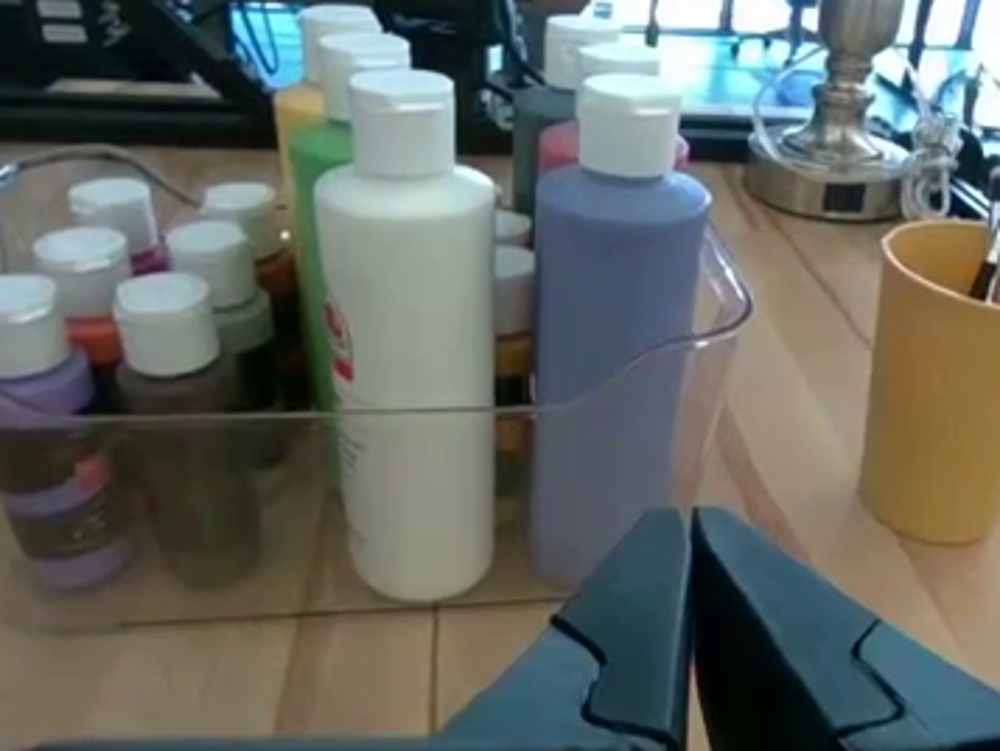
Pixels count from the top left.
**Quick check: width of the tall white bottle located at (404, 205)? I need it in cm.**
~4.3 cm

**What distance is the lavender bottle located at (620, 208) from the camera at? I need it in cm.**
~24.2 cm

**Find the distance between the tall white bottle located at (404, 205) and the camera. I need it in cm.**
~22.9 cm

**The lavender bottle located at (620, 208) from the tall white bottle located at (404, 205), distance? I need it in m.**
~0.056 m

